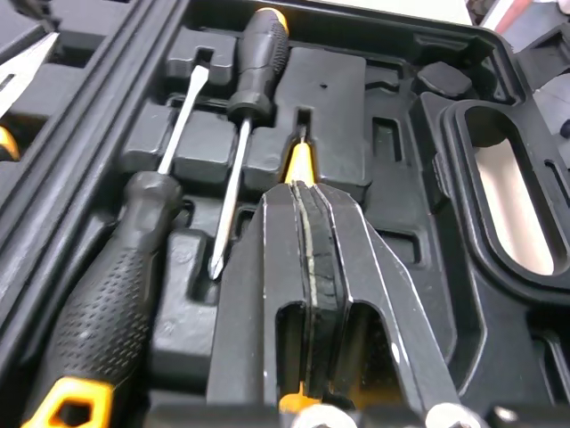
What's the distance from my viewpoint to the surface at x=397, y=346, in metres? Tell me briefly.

The surface at x=397, y=346 is at a depth of 0.053 m.

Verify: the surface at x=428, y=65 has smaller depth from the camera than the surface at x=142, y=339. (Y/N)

N.

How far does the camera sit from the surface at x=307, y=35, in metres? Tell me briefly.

Seen from the camera, the surface at x=307, y=35 lies at a depth of 0.193 m.

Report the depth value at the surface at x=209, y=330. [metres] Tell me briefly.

From where the picture was taken, the surface at x=209, y=330 is about 0.100 m away.

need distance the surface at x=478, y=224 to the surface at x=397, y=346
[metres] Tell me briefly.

Measured in 3D, the distance from the surface at x=478, y=224 to the surface at x=397, y=346 is 0.092 m.

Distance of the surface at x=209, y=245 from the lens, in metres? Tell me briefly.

The z-distance from the camera to the surface at x=209, y=245 is 0.118 m.

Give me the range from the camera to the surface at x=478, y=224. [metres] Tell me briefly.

From the viewpoint of this photo, the surface at x=478, y=224 is 0.126 m away.

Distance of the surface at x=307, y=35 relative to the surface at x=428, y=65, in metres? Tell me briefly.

Taking depth into account, the surface at x=428, y=65 and the surface at x=307, y=35 are 0.068 m apart.

